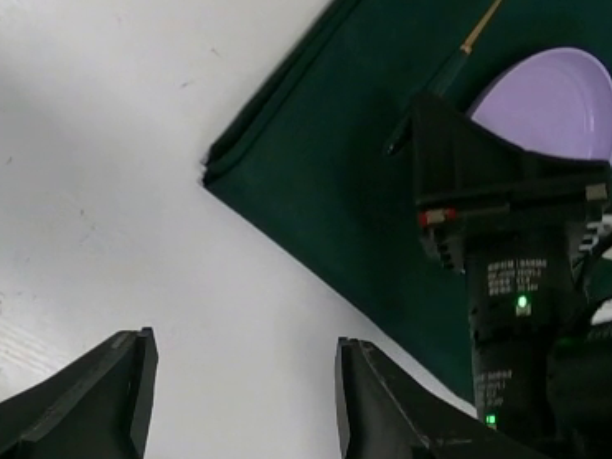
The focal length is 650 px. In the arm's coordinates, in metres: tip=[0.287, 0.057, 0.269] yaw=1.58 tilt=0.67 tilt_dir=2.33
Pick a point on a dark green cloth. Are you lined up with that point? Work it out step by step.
Dark green cloth: pixel (297, 164)
Going straight down, the gripper lands at: (20, 129)
Offset right in the image ≈ 0.167 m
Offset up in the image ≈ -0.039 m
Image right, in the arm's axes = (cos(yaw), sin(yaw)) = (cos(1.58), sin(1.58)) = (-0.009, 1.000)
Image up, in the arm's axes = (-sin(yaw), cos(yaw)) = (-1.000, -0.009)
Move = offset right × image right + offset up × image up = 0.167 × (-0.009, 1.000) + (-0.039) × (-1.000, -0.009) = (0.037, 0.167) m
New position = tip + move = (0.287, 0.057) + (0.037, 0.167) = (0.324, 0.224) m
Length of the move = √(0.037² + 0.167²) = 0.171 m
Lined up (within 0.02 m)? 0.171 ≥ 0.02, so no
